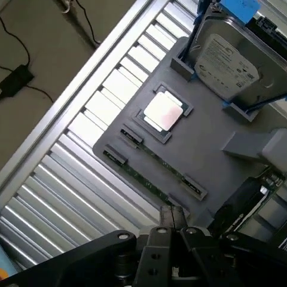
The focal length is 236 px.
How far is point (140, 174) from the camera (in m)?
0.332
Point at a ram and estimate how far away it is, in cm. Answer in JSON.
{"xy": [142, 179], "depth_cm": 32.8}
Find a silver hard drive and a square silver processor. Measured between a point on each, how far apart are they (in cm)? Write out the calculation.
Silver hard drive: pixel (233, 60), depth ~ 22.0 cm
Square silver processor: pixel (163, 111), depth ~ 31.4 cm
Gap across the image ~ 7.0 cm
Depth gap = 31.4 - 22.0 = 9.4 cm
Total distance = sqrt(gap across the image**2 + depth gap**2) = sqrt(7.0**2 + 9.4**2) = 11.7 cm
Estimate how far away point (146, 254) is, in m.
0.086
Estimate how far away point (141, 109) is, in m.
0.320
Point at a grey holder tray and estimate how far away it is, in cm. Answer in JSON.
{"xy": [212, 128], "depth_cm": 32.7}
